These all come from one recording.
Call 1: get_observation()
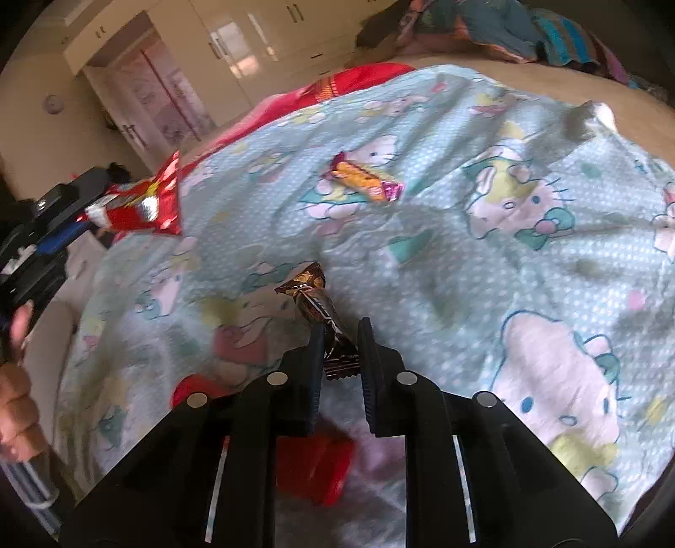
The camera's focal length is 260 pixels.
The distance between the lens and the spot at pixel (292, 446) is 8.3 cm.
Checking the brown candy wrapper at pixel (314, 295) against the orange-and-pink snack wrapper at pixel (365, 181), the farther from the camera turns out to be the orange-and-pink snack wrapper.
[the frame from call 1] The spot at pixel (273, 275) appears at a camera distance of 19.6 cm.
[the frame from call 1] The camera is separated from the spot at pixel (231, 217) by 25.7 cm.
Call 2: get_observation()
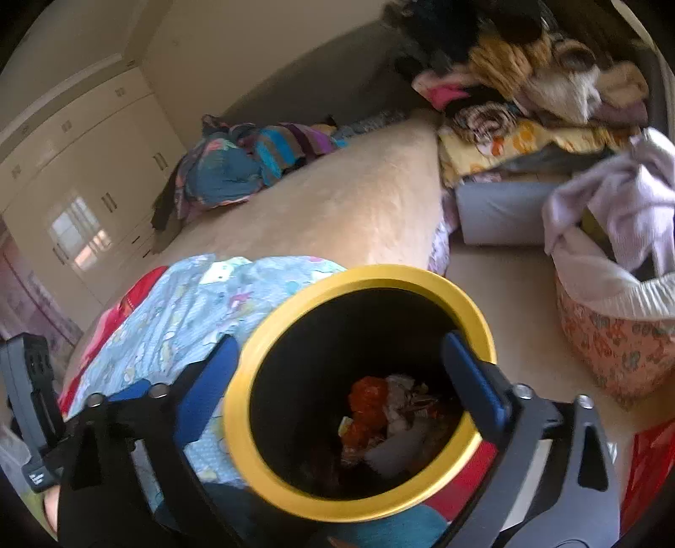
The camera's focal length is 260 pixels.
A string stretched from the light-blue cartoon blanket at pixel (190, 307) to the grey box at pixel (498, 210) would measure 87.3 cm.
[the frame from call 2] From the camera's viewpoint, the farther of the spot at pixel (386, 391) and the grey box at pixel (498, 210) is the grey box at pixel (498, 210).
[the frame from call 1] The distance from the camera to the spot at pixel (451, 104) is 27.1 cm.
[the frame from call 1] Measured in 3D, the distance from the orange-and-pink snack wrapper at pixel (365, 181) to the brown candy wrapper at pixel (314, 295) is 12.1 cm.
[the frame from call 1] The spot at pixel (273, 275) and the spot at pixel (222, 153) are 34.8 cm apart.
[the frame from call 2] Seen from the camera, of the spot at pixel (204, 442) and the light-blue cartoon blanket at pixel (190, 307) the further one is the light-blue cartoon blanket at pixel (190, 307).
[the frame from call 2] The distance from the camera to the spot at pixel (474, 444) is 12.1 cm.
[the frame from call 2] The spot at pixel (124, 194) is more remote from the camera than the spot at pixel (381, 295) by 175.0 cm.
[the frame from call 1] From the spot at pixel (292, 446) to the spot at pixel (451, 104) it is 38.4 cm.
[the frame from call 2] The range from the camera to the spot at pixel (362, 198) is 55.7 cm.
